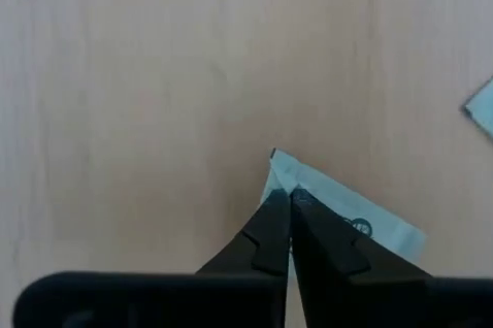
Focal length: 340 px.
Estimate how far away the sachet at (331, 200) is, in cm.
11.4
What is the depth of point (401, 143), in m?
0.110
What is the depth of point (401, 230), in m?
0.111
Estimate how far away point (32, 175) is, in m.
0.113
